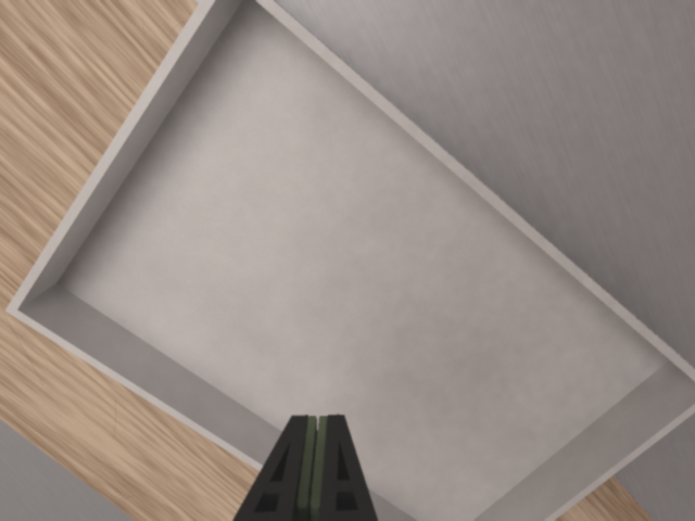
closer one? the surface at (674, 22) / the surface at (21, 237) surface at (674, 22)
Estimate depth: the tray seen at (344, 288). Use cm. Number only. 25
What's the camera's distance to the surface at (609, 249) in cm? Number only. 24
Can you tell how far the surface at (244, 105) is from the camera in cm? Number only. 22
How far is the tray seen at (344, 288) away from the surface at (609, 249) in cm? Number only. 13
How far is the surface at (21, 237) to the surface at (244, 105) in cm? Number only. 13
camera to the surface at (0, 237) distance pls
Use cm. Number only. 25
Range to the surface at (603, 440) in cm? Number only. 26
